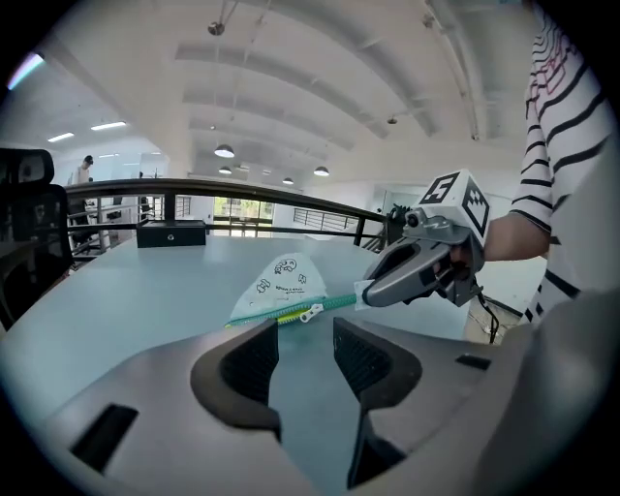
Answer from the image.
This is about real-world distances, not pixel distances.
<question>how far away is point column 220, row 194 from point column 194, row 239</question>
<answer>Somewhere around 33 cm.</answer>
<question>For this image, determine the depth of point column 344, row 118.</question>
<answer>335 cm, roughly.</answer>
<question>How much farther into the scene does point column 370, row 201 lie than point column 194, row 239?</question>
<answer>Around 445 cm deeper.</answer>
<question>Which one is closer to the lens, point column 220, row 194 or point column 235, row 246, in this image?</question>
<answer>Point column 235, row 246, it seems.</answer>
